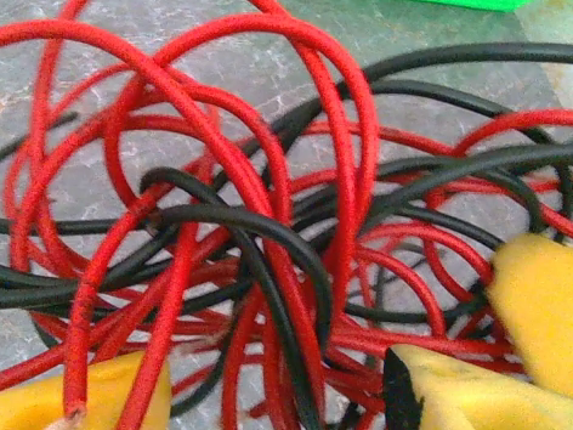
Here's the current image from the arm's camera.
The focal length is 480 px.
Prompt: How far into the scene is point x=67, y=216, counting from the camera?
A: 27.1 centimetres B: 105.5 centimetres C: 53.4 centimetres
Response: A

Prompt: What depth does the camera see point x=283, y=188 at?
A: 16.1 centimetres B: 9.5 centimetres
Response: B

Prompt: What's nearer the camera in this picture, point x=5, y=259 or point x=503, y=215?
A: point x=503, y=215 B: point x=5, y=259
Response: B

Prompt: Quick one: depth of point x=527, y=77?
A: 75.1 centimetres B: 37.7 centimetres C: 53.2 centimetres
Response: C

Prompt: Report the depth value at point x=330, y=3.
A: 156.4 centimetres B: 296.6 centimetres C: 43.5 centimetres D: 82.5 centimetres
Response: C

Prompt: If you stretched a string from point x=283, y=188 straight to point x=56, y=210, how long would it be?
A: 8.2 centimetres B: 13.4 centimetres C: 5.0 centimetres D: 21.8 centimetres
Response: D

Prompt: Could you estimate how far point x=56, y=210 is from the camera?
A: 6.4 centimetres B: 55.4 centimetres C: 26.9 centimetres D: 13.1 centimetres
Response: C

